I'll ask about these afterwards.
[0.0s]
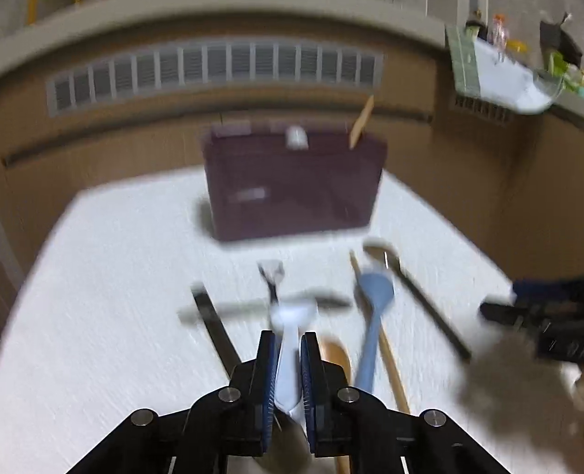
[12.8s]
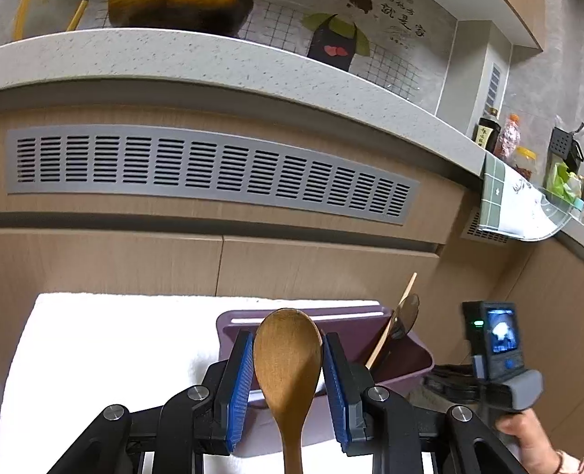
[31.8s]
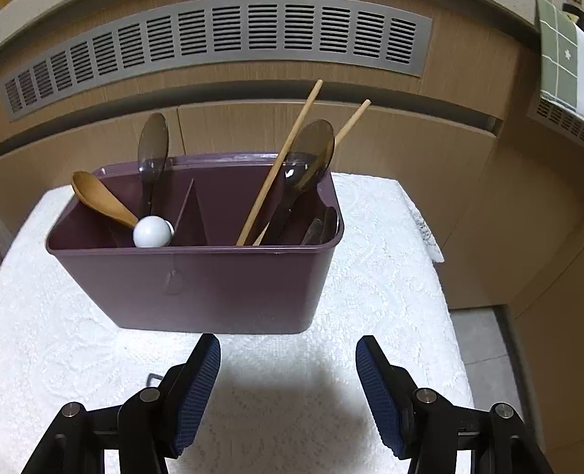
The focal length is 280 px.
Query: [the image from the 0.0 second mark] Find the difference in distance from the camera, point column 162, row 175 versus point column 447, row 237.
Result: 11.6cm.
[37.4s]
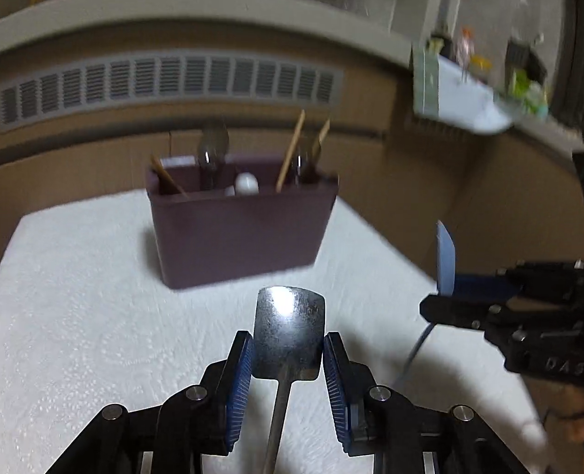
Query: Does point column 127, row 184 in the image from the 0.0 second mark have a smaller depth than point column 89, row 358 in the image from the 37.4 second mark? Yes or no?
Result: No.
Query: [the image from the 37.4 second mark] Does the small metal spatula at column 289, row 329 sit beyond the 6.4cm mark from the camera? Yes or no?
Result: Yes.
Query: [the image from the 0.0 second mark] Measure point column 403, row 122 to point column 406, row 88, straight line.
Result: 7.6cm.
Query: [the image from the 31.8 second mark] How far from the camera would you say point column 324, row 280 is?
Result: 16.7cm.
